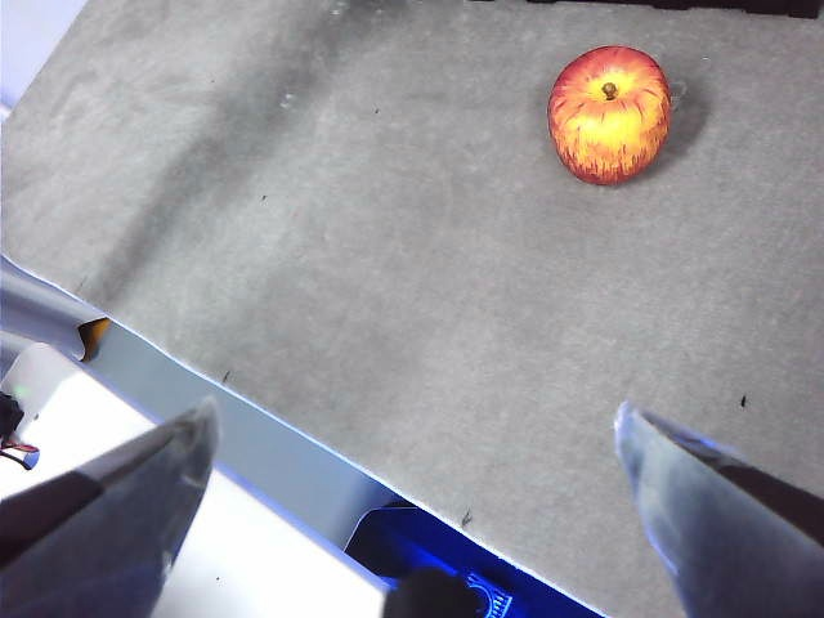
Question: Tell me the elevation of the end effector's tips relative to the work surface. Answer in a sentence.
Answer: To bring its tips level with the work surface, the hand must descend 218 mm.

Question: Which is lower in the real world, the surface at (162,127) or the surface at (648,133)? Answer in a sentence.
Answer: Of the surface at (162,127) and the surface at (648,133), the surface at (162,127) is lower.

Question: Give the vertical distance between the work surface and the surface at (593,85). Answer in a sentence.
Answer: Measured up from the work surface, the surface at (593,85) is at 64 mm.

